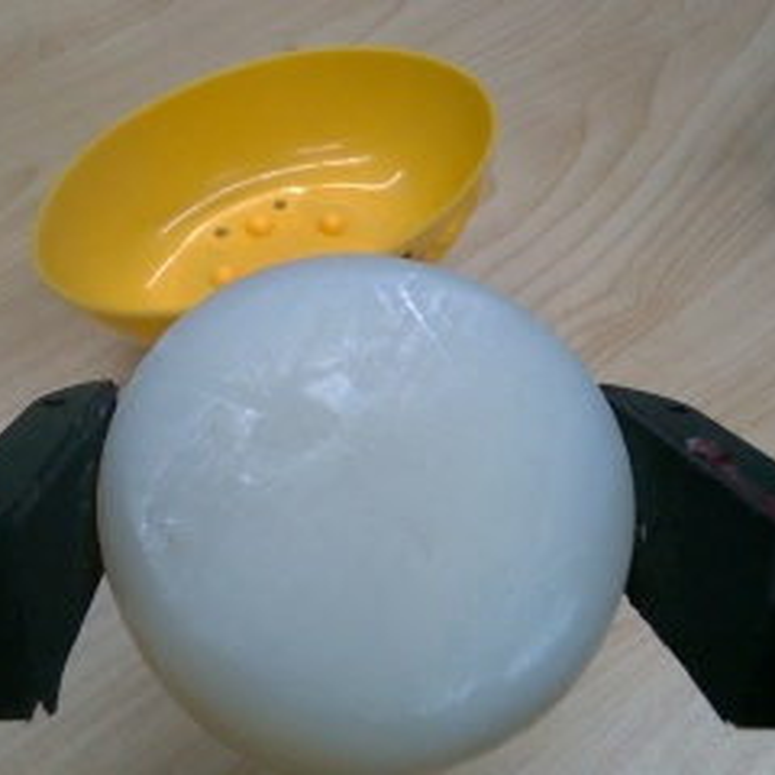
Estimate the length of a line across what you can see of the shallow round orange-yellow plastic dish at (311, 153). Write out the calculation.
True size ≈ 12.1 cm
Edges: (36, 249), (492, 118)
Apparent size = √((492 - 36)² + (249 - 118)²) = 474 px
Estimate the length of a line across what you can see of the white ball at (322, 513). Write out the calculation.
True size ≈ 6.1 cm
Edges: (101, 513), (631, 513)
Apparent size = 631 - 101 = 530 px
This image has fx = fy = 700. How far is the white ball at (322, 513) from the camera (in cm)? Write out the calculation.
Distance = focal length × true size / apparent size = 700 × 6.1 / 530 = 8.1 cm
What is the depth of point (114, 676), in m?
0.167
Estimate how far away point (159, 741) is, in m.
0.160
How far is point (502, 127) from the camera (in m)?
0.265
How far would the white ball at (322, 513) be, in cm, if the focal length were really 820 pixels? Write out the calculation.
Distance = focal length × true size / apparent size = 820 × 6.1 / 530 = 9.4 cm
